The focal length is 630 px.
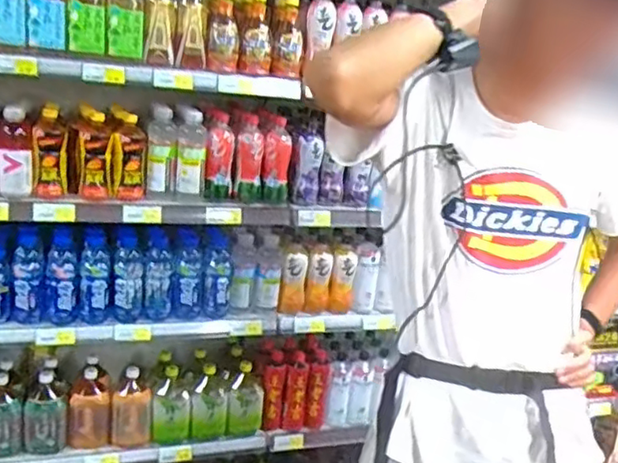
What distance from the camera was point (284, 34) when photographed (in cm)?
150.9

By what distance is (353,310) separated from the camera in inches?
69.22

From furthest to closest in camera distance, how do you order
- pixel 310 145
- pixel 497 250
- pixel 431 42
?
pixel 310 145, pixel 497 250, pixel 431 42

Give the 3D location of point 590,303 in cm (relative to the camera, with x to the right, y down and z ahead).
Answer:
(53.9, 13.8, 119.9)

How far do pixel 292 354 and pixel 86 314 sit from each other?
56.6 cm

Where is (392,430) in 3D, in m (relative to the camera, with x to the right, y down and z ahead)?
(0.135, 0.323, 1.018)

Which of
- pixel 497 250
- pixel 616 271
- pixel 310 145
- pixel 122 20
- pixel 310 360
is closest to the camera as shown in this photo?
pixel 497 250

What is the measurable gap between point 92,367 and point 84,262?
312 mm

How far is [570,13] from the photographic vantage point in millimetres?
920

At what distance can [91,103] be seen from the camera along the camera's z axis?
145.6cm

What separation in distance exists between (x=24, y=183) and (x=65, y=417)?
0.613m

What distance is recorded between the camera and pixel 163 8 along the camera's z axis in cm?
140.5

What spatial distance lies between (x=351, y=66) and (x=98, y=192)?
90.9 cm

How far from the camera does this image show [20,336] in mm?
1497

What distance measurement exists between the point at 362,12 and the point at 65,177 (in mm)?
821

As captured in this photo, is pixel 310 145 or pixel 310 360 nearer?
pixel 310 145

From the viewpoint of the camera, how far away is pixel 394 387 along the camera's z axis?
1.036 meters

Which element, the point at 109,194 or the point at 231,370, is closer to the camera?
the point at 109,194

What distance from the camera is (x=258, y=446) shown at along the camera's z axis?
5.845ft

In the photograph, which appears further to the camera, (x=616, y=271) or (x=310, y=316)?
(x=310, y=316)

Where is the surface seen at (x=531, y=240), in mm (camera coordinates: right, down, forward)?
(349, 14, 984)

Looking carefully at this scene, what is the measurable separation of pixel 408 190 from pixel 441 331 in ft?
0.756

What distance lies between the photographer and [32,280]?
4.831 ft
